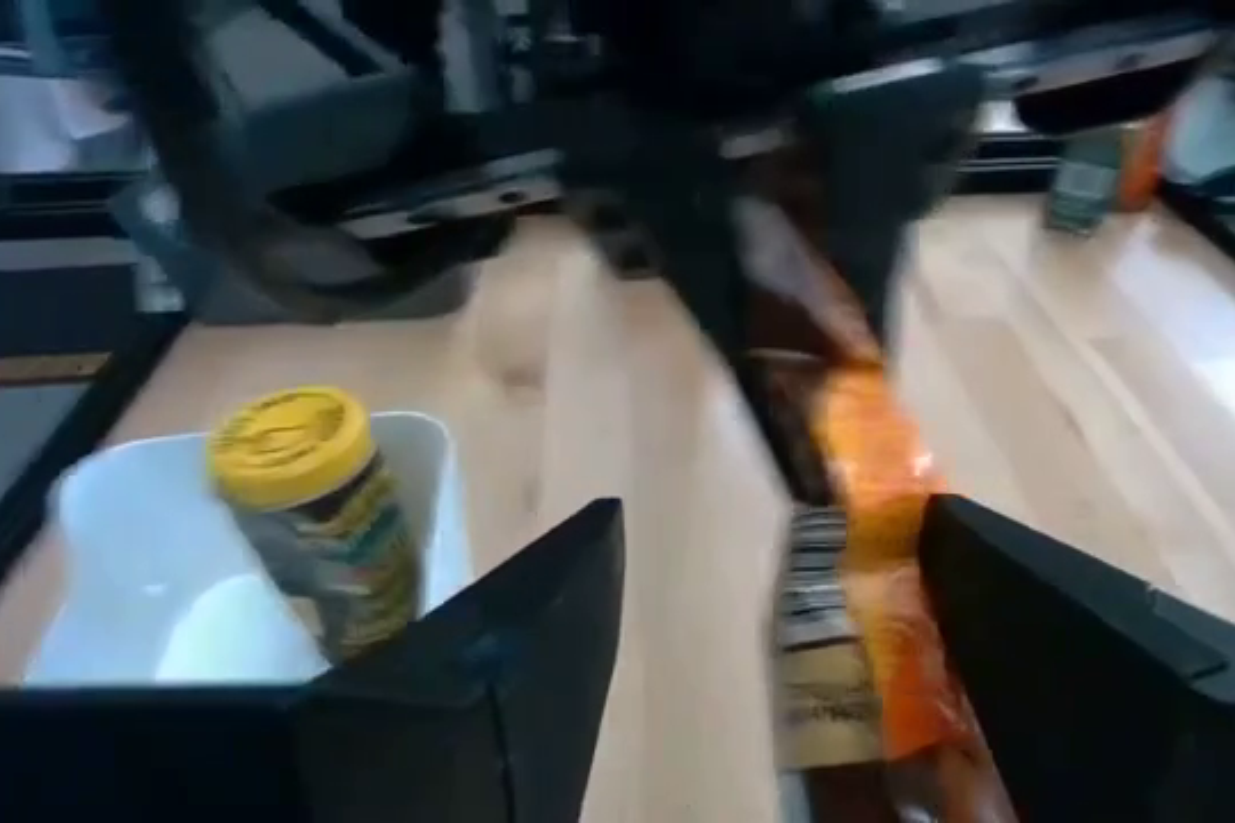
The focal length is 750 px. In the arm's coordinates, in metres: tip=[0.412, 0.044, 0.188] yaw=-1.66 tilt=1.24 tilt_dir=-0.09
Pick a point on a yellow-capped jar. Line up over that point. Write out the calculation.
Yellow-capped jar: at (300, 476)
Where the gripper would land: (764, 574)
Offset right in the picture ~ -0.134 m
Offset up in the picture ~ 0.090 m
Picture right, in the arm's axes = (cos(yaw), sin(yaw)) = (cos(-1.66), sin(-1.66)) = (-0.089, -0.996)
Picture up, in the arm's axes = (-sin(yaw), cos(yaw)) = (0.996, -0.089)
Move = offset right * picture right + offset up * picture up = -0.134 * (-0.089, -0.996) + 0.090 * (0.996, -0.089) = (0.102, 0.125) m
Goal = tip + move = (0.412, 0.044) + (0.102, 0.125) = (0.514, 0.169) m
Distance to move = sqrt(0.102**2 + 0.125**2) = 0.161 m
Lined up before the move (within 0.02 m)? 0.161 >= 0.02, so no
